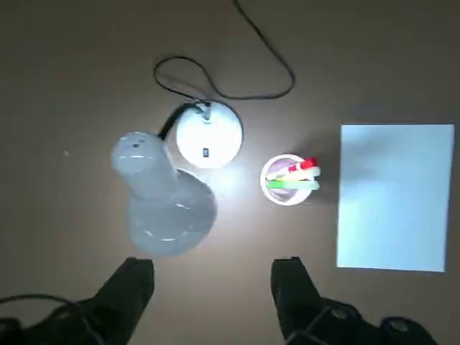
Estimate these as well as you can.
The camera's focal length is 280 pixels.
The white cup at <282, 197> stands 3.4 in high.
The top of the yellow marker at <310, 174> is 4.8 in above the tabletop.
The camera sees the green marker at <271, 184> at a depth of 21.4 in.
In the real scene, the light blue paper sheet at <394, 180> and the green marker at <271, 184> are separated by 9.9 in, point to point.
